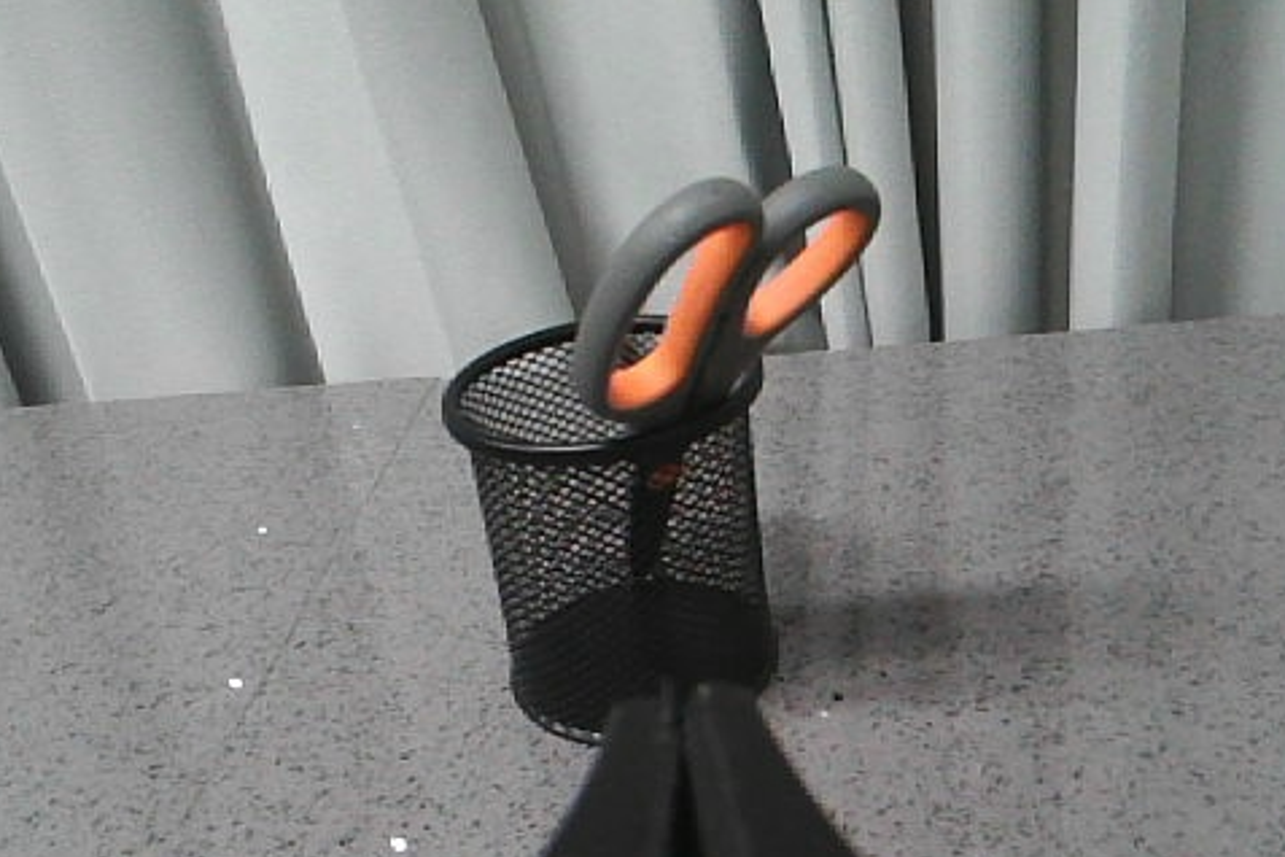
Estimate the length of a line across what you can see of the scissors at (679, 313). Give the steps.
Actual size ≈ 7.5 cm
Opposite edges: (590, 408), (817, 169)
Apparent size = √((817 - 590)² + (408 - 169)²) = 330 px
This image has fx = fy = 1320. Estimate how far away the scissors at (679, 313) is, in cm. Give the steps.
Depth = focal length × actual size / apparent size = 1320 × 7.5 / 330 = 30.0 cm
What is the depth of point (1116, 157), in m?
0.572
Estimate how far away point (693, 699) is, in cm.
11.2
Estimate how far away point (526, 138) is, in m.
0.604
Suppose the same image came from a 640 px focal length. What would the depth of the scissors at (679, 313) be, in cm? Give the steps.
Depth = focal length × actual size / apparent size = 640 × 7.5 / 330 = 14.5 cm
